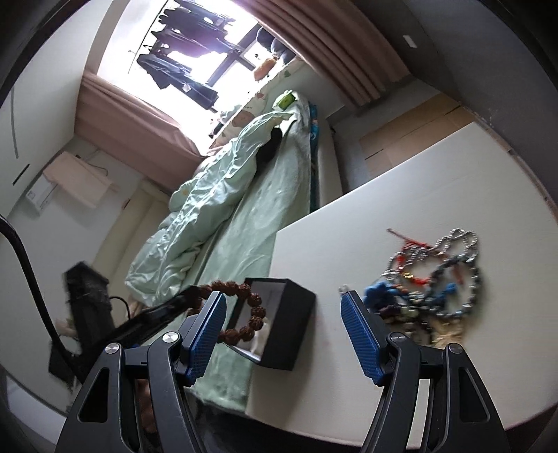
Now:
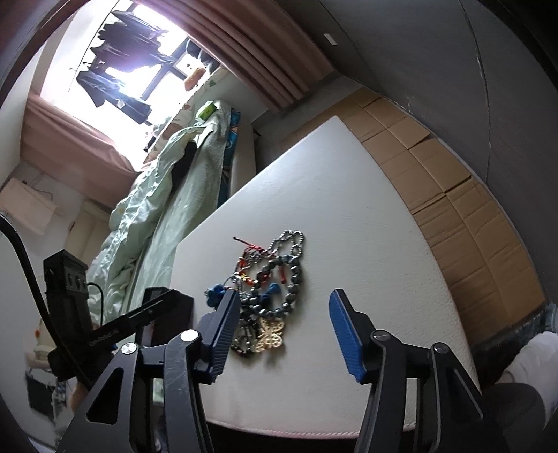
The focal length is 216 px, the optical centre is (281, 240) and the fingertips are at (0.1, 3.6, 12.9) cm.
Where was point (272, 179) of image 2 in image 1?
[417, 175]
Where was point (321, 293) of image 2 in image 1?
[504, 296]
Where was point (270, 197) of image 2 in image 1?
[423, 192]
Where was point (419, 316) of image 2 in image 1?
out of view
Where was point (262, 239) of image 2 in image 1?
[421, 235]
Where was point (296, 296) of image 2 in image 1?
[477, 297]
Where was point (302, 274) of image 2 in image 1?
[481, 276]
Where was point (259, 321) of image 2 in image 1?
[434, 323]
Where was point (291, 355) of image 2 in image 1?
[475, 361]
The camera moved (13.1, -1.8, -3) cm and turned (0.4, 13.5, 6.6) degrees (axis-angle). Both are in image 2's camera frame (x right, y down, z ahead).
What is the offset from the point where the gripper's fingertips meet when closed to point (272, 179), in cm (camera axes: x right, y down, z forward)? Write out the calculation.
In image 1: (417, 175)
Lens distortion: too large to triangulate
Depth ≈ 30.5 cm
Right of the camera ≈ -1.4 cm
Down from the camera ≈ -8.8 cm
Offset = (right, down, depth) − fingertips = (-1.4, -8.8, 30.5) − (0.1, 3.6, 12.9) = (-1.5, -12.4, 17.6) cm
Would the fingertips close on that exact spot? no
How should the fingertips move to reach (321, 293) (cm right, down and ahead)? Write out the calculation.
In image 1: (504, 296)
Lens distortion: too large to triangulate
Depth ≈ 17.8 cm
Right of the camera ≈ 3.4 cm
Down from the camera ≈ 4.5 cm
Offset = (right, down, depth) − fingertips = (3.4, 4.5, 17.8) − (0.1, 3.6, 12.9) = (3.3, 0.9, 4.9) cm
Would the fingertips close on that exact spot? no
